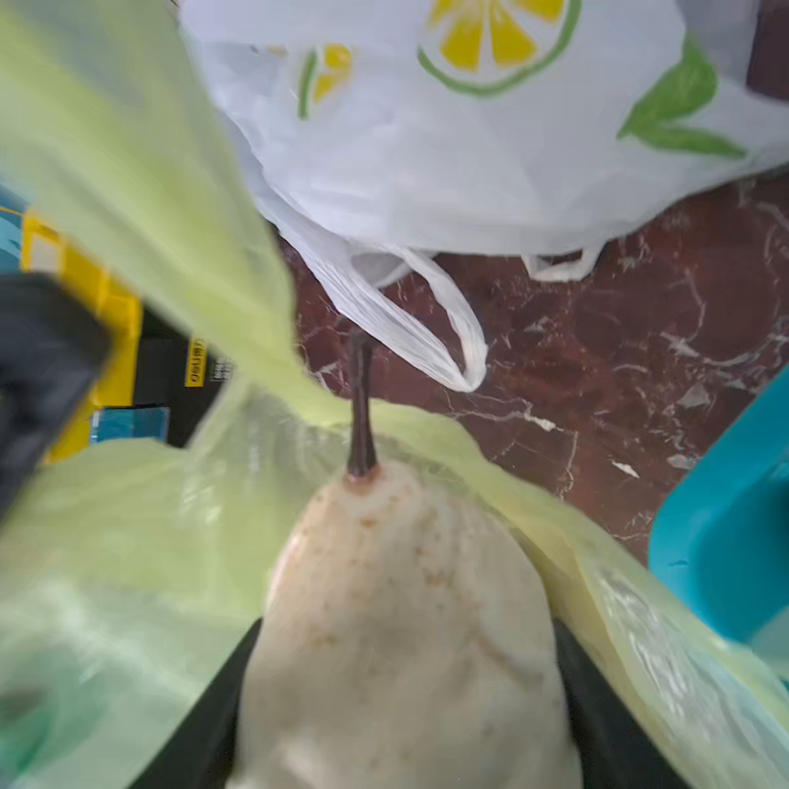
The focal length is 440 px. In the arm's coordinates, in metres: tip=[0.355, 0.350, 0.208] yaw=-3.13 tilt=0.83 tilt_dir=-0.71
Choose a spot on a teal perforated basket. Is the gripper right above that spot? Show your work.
Teal perforated basket: pixel (738, 551)
Going straight down, the gripper lands at: (629, 502)
Error right in the image ≈ 0.052 m
Error up in the image ≈ 0.002 m
Image right, in the arm's axes = (cos(yaw), sin(yaw)) = (cos(-3.13), sin(-3.13)) = (-1.000, -0.012)
Image up, in the arm's axes = (-sin(yaw), cos(yaw)) = (0.012, -1.000)
Move = error right * image right + error up * image up = 0.052 * (-1.000, -0.012) + 0.002 * (0.012, -1.000) = (-0.052, -0.003) m
New position = tip + move = (0.355, 0.350) + (-0.052, -0.003) = (0.303, 0.347) m
Distance to move = sqrt((-0.052)^2 + (-0.003)^2) = 0.052 m
Lined up (within 0.02 m)? 0.052 >= 0.02, so no
